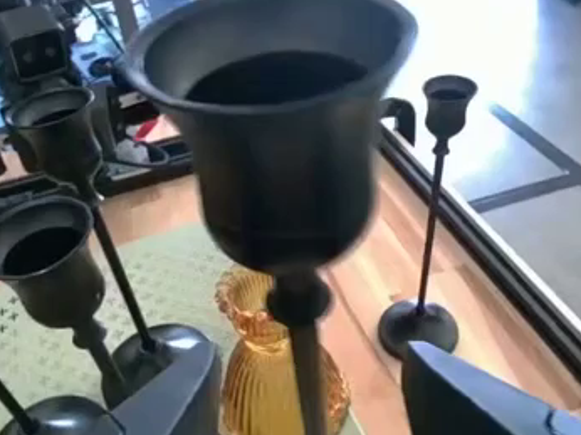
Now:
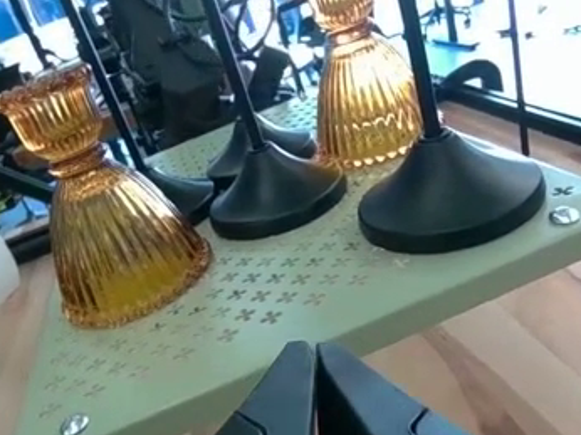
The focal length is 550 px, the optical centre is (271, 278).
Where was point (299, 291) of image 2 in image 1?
out of view
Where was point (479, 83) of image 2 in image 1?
[394, 123]
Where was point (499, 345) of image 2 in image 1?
out of view
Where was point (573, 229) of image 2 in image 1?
out of view
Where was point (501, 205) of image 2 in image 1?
out of view
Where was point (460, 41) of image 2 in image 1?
out of view
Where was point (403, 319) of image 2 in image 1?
out of view
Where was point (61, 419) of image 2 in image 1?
out of view
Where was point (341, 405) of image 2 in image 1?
on the gripper
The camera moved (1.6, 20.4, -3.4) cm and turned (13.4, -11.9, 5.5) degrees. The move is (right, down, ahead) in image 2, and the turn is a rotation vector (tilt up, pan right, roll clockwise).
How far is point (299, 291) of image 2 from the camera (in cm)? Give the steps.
Same point in image 1: out of view, so can't triangulate
Estimated depth ≈ 19.6 cm
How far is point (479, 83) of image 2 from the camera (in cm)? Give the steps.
Same point in image 1: (394, 123)
Lens distortion: small
Corrected for the turn = (394, 123) rotated by (-13.4, 11.9, -5.5) degrees = (504, 233)
Shift in y = 233 - 83 = 150 px
Pixels from centre = 233 - 278 = -45 px
Depth = (focal length * move down - pixels from centre * move ahead) / shift = (550 * 20.4 - (-45) * (-3.4)) / 150 = (11220 - 153) / 150 = 11067 / 150 = 73.8 cm
